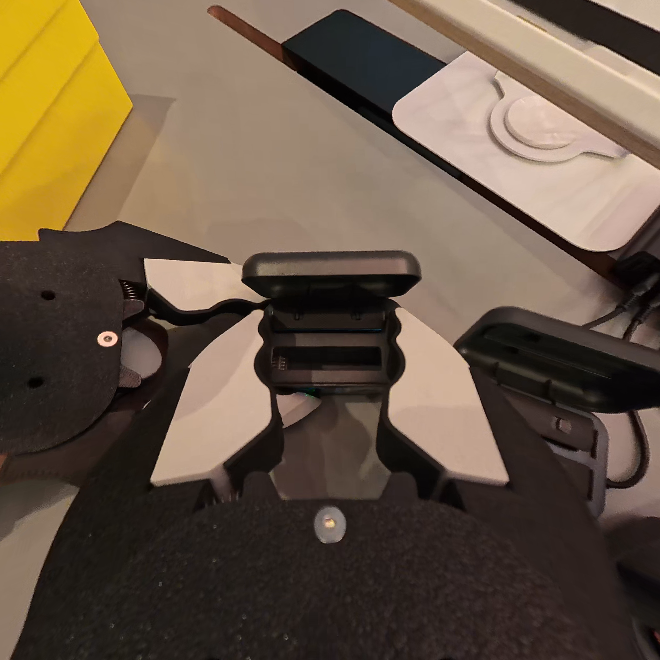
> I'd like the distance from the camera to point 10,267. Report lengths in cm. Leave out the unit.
9.3
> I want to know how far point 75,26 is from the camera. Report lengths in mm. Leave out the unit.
211
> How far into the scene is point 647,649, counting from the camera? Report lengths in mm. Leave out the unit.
109
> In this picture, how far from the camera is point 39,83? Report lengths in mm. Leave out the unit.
194
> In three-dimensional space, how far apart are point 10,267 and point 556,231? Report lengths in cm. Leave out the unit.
30.9
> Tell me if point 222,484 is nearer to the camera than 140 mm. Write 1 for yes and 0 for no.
1
